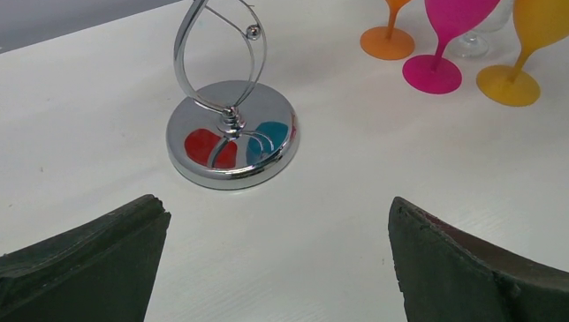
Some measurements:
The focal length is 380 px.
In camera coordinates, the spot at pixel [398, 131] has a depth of 43.3 centimetres.
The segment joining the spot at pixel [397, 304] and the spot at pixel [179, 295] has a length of 18.5 centimetres.
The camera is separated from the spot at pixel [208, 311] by 32.1 centimetres.
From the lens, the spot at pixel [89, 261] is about 9.4 centimetres away.
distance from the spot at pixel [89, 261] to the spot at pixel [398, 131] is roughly 38.7 centimetres
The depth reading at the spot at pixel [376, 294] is 32.7 centimetres.
